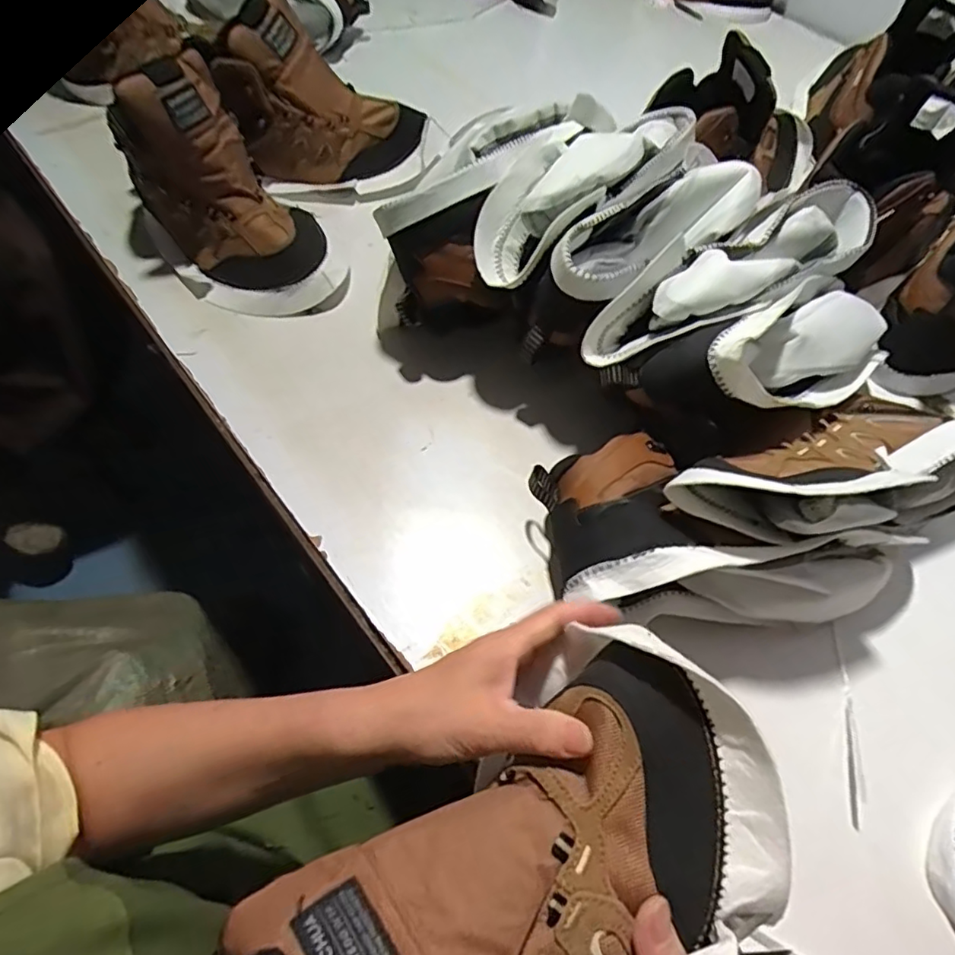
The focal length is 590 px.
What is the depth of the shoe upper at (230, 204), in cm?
61.0
